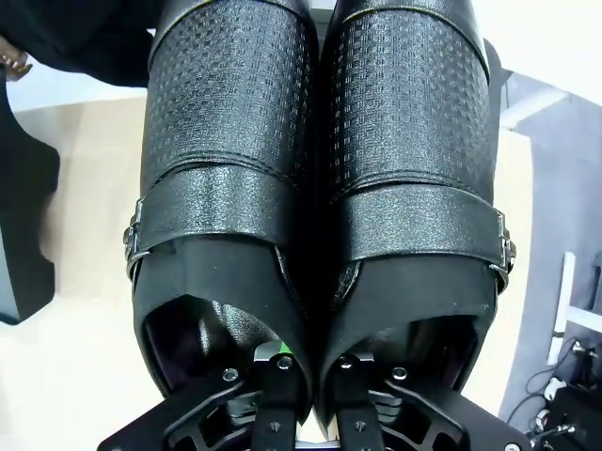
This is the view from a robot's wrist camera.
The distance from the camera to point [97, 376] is 30.1 centimeters.
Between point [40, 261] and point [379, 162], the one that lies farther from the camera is point [40, 261].
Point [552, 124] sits 111.7 centimeters from the camera.
